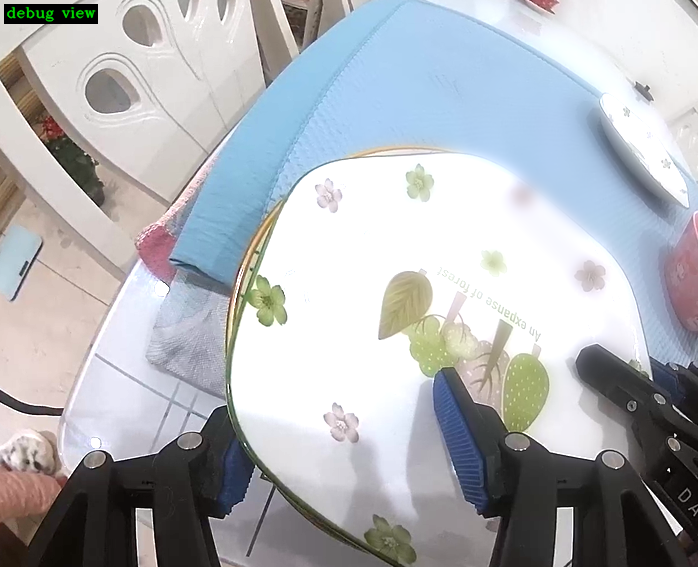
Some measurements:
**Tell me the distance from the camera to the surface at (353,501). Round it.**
Approximately 9 cm

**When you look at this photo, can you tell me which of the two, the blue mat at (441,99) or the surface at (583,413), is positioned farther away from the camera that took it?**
The blue mat at (441,99)

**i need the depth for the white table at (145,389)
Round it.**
Approximately 14 cm

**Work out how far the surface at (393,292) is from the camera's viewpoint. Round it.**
Approximately 14 cm

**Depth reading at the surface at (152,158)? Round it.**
Approximately 23 cm

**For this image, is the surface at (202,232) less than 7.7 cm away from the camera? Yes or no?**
No

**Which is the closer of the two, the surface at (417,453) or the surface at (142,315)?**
The surface at (417,453)

